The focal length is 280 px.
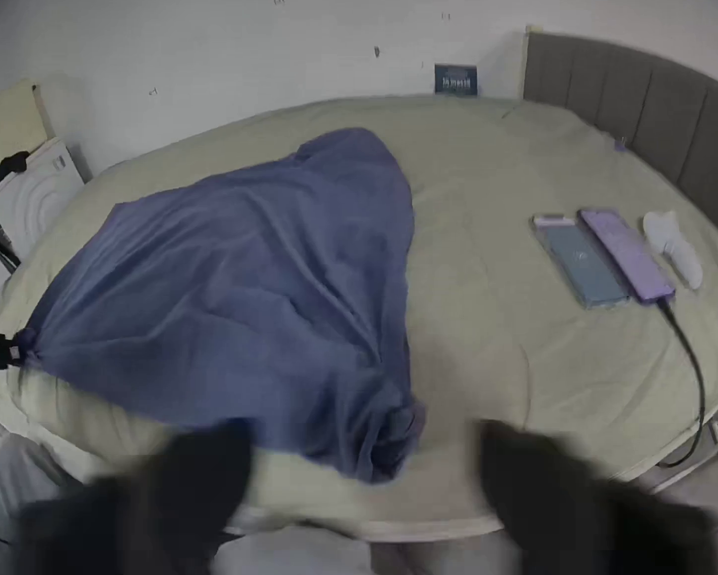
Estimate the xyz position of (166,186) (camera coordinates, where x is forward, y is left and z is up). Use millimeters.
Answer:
(515, 431, 228)

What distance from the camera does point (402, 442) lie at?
154mm

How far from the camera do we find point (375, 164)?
14.38 inches

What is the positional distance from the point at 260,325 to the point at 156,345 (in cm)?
10.8

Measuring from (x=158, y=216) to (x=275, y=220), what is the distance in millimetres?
270

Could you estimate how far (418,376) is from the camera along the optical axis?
0.19m

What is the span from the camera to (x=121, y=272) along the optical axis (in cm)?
30.6

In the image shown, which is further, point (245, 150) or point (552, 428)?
point (245, 150)

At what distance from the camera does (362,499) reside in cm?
14.2

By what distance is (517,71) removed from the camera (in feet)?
2.70

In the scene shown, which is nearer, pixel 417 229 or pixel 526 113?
pixel 417 229

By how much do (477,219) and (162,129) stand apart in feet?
4.59

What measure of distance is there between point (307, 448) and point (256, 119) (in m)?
1.04

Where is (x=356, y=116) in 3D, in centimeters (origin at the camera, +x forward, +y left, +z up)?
(65.4, 1.0, 44.6)

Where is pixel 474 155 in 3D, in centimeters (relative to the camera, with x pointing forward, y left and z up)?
(41.9, -19.3, 22.6)

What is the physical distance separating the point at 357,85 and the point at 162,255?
99.4 cm

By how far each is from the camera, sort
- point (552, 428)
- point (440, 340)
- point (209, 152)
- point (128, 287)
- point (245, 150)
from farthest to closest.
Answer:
1. point (209, 152)
2. point (245, 150)
3. point (128, 287)
4. point (440, 340)
5. point (552, 428)

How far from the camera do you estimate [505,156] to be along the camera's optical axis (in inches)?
16.07

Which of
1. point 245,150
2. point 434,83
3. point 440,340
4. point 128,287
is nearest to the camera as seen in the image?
point 440,340

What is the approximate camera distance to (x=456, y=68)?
0.86m

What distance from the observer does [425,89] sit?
3.052 ft

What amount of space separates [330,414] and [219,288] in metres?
0.17

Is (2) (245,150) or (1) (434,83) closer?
(2) (245,150)
